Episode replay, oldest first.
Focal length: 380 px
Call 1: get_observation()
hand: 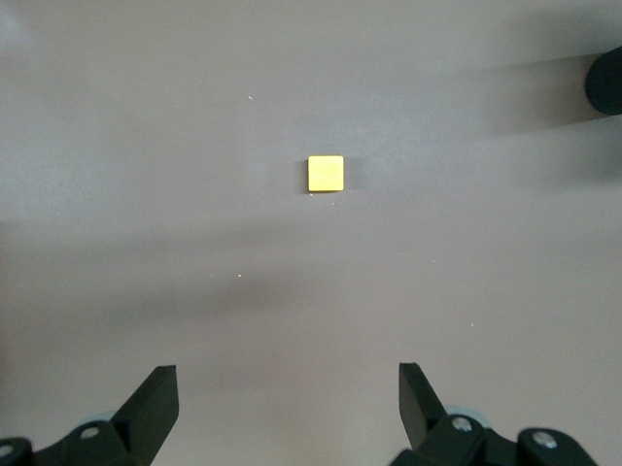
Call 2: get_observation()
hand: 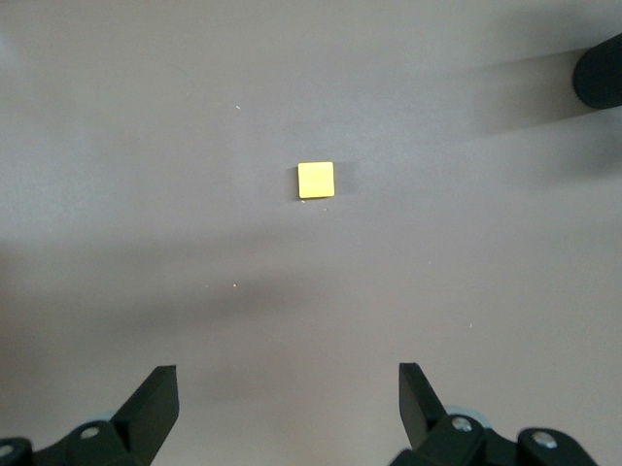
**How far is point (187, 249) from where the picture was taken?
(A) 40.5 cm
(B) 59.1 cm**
B

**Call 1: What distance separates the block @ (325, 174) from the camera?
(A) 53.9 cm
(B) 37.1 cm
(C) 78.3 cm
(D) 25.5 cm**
A

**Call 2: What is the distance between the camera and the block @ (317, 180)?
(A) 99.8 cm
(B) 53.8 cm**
B

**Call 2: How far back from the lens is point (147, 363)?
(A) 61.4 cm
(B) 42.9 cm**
A

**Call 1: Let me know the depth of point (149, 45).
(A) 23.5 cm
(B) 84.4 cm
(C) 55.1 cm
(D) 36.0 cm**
C

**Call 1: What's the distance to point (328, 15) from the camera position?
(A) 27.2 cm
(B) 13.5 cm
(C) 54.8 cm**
C

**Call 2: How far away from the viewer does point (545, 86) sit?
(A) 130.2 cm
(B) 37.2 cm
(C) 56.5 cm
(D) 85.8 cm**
C

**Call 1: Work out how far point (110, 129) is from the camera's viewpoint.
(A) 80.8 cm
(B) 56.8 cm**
B

